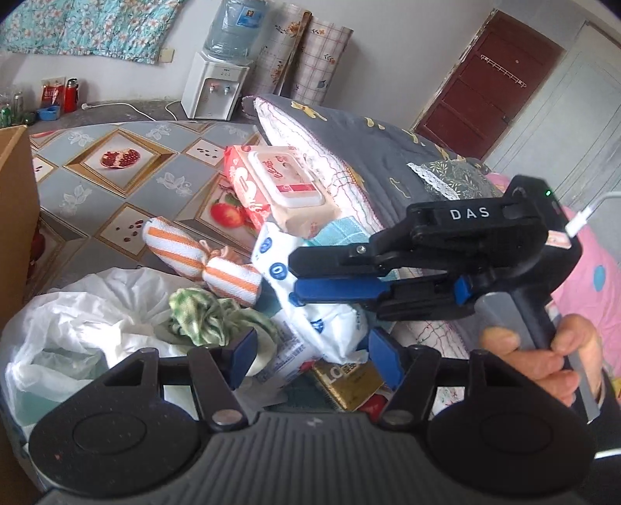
| dark red panelled door position in the image | (484,81) |
| estimated depth of point (459,82) | 208.1 cm |
| camera-nearest of point (124,262) and point (96,357) | point (96,357) |
